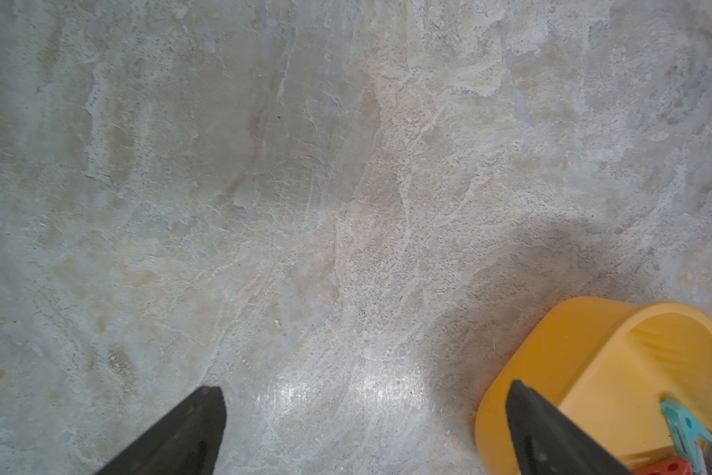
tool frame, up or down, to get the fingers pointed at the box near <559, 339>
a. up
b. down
b. down
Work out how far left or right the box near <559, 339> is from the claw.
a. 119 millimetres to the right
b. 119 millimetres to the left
a. 119 millimetres to the right
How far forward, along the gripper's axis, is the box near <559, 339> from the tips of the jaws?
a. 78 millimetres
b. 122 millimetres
a. 78 millimetres
